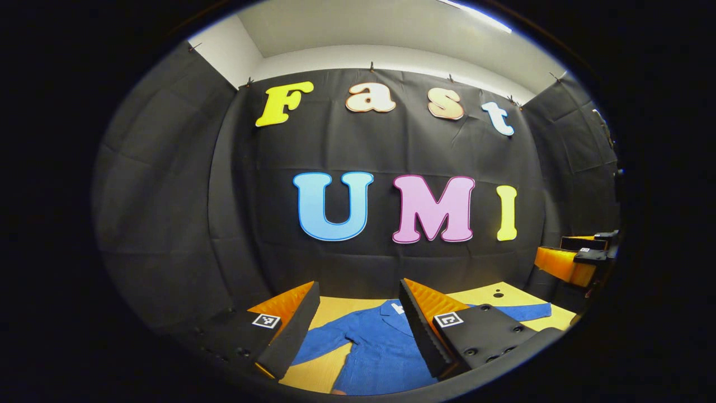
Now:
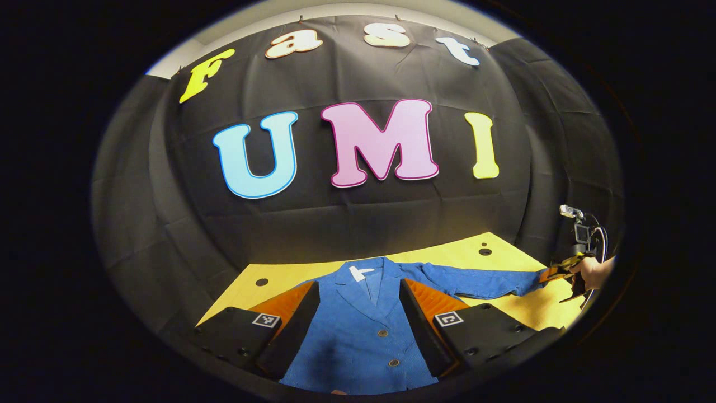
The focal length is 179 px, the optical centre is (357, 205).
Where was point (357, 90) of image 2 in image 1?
[422, 163]
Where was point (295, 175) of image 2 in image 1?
[363, 228]
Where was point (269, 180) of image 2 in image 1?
[341, 228]
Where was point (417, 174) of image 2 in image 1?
[456, 238]
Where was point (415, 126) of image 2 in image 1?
[461, 200]
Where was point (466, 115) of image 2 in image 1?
[498, 189]
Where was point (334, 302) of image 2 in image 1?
[381, 327]
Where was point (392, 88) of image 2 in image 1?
[448, 164]
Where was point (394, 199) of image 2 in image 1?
[436, 255]
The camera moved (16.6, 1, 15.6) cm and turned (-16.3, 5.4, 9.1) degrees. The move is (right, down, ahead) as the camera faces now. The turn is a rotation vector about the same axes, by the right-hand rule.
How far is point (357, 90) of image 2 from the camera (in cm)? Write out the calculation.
Match in image 1: (422, 163)
Lens distortion: too large to triangulate
Depth ≈ 49.1 cm
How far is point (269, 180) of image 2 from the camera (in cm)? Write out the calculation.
Match in image 1: (341, 228)
Lens distortion: too large to triangulate
Depth ≈ 54.5 cm
